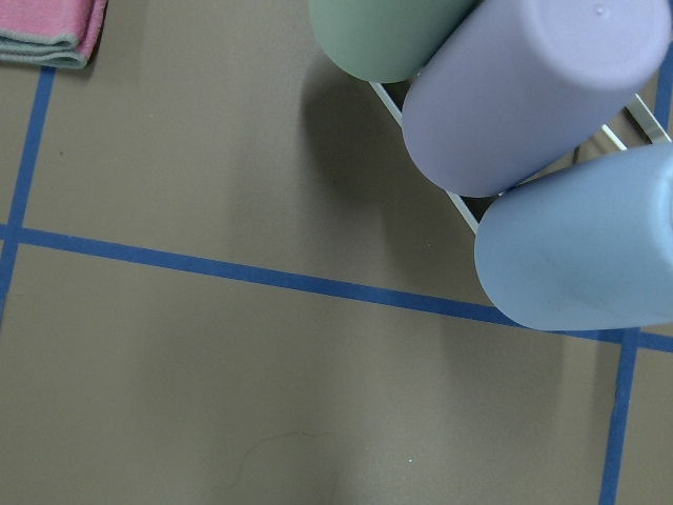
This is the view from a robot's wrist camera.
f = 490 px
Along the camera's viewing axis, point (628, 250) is 6.5 in out.
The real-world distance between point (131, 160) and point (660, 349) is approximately 14.1 in.
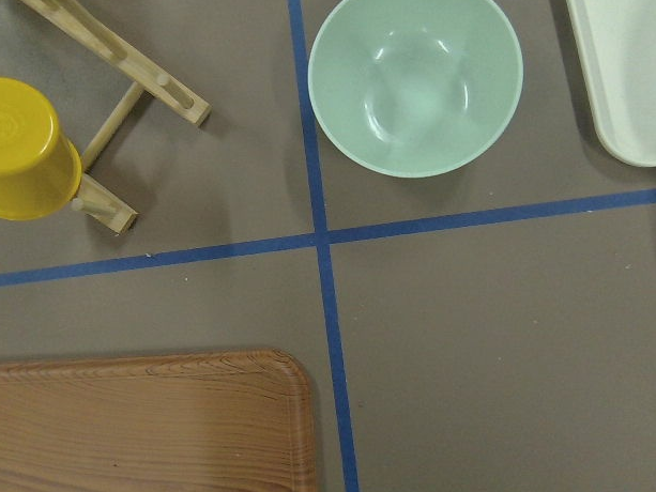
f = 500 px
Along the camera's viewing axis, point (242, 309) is 14.8 in out.
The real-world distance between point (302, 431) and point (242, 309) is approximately 3.9 in.
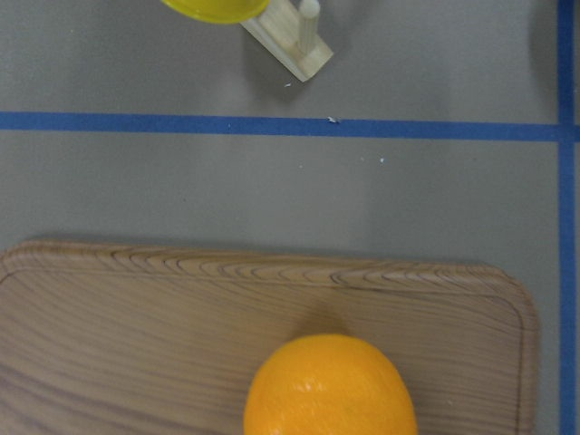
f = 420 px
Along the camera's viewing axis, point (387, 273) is 9.0 in out.
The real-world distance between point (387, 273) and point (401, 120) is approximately 3.4 in.
